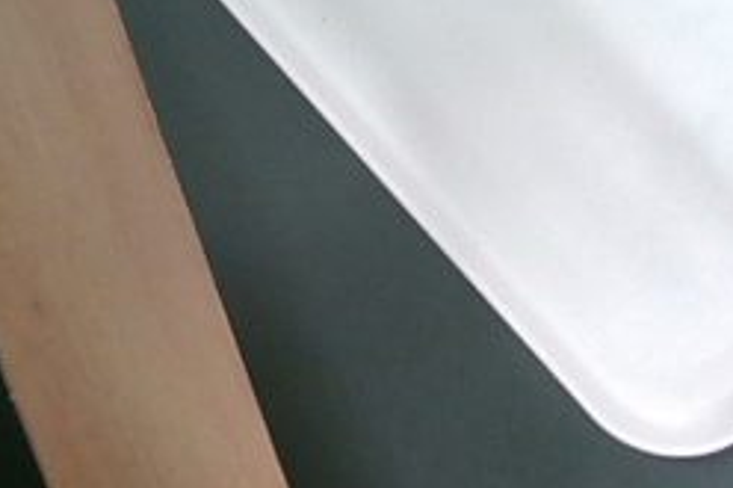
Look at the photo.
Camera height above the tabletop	346 millimeters
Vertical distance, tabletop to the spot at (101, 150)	175 millimeters
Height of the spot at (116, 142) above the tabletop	170 millimeters
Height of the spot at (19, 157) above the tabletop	196 millimeters
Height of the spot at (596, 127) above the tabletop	0 millimeters
